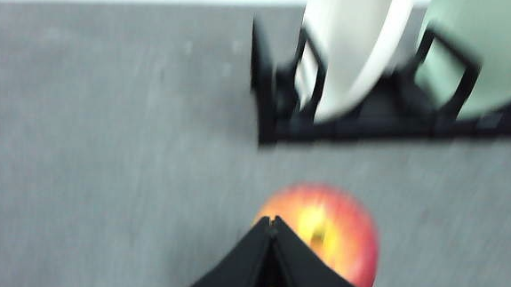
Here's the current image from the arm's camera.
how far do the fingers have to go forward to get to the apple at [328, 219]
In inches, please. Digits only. 3.2
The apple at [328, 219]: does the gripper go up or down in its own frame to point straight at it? down
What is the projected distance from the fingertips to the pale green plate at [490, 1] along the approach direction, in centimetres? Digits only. 32.9
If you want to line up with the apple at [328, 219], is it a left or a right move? right
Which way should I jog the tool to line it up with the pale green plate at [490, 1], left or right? right
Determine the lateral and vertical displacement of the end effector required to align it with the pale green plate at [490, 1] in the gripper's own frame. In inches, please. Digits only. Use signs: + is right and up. [8.6, 2.6]
